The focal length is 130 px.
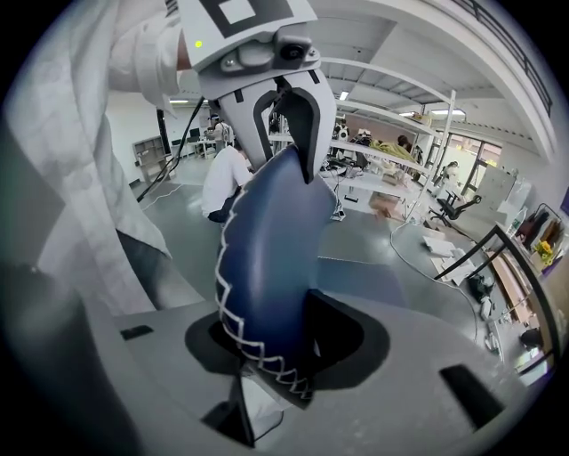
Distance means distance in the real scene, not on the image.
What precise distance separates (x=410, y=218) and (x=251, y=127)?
217.5 centimetres

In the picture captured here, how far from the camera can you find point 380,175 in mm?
1735

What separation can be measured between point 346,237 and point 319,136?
50.91 inches

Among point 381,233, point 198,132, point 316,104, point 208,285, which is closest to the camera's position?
point 316,104

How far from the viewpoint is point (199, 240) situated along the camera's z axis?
3.686ft

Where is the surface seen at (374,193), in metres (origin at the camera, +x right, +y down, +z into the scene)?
(1.368, -0.458, 1.835)

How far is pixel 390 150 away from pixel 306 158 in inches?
73.06

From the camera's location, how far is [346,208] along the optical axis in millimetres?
1630

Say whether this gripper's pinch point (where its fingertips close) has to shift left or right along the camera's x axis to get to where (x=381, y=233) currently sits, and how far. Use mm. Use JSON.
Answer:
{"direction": "right", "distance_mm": 1063}

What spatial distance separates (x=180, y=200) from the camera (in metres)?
1.70

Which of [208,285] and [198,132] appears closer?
[208,285]

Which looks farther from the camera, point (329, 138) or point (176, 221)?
point (176, 221)

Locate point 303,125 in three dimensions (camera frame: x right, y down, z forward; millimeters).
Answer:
(19, -108, 127)

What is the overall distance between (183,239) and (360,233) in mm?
1802

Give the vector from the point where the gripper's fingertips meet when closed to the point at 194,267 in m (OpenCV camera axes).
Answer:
(-0.721, 0.297, 0.802)

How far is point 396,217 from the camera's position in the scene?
1.53 m

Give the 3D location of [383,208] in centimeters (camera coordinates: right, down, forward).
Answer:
(142.1, -21.1, 170.5)

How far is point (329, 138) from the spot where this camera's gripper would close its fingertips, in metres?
0.15

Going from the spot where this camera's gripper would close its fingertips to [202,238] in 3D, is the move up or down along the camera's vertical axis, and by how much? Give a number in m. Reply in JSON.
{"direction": "down", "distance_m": 0.089}

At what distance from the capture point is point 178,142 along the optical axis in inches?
201.75

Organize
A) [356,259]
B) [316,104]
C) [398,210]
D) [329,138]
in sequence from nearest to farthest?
1. [316,104]
2. [329,138]
3. [356,259]
4. [398,210]

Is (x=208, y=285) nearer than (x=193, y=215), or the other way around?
(x=208, y=285)

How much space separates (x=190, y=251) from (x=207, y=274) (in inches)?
12.84

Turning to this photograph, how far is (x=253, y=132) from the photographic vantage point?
103 mm

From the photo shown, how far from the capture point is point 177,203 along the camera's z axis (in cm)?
164.3

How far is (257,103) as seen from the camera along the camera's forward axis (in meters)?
0.09

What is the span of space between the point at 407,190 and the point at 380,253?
1.13 meters
